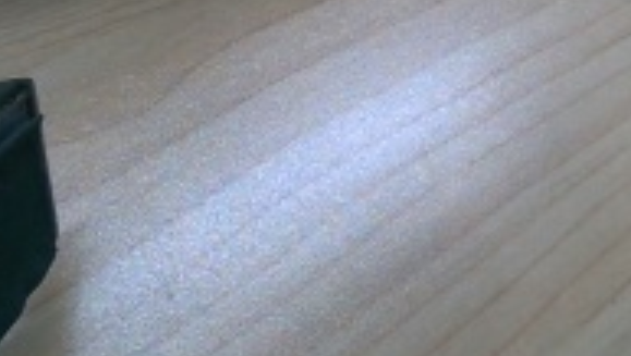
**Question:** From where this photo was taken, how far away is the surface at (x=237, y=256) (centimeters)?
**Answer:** 11.8cm

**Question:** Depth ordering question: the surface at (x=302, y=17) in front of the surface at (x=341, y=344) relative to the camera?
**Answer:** no

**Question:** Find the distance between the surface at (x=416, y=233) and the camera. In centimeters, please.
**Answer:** 12.5cm

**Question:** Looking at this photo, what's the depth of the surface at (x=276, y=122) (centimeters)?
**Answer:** 12.9cm

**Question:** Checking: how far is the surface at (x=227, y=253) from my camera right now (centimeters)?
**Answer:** 11.8cm

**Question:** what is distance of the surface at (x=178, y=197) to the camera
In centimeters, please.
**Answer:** 12.0cm

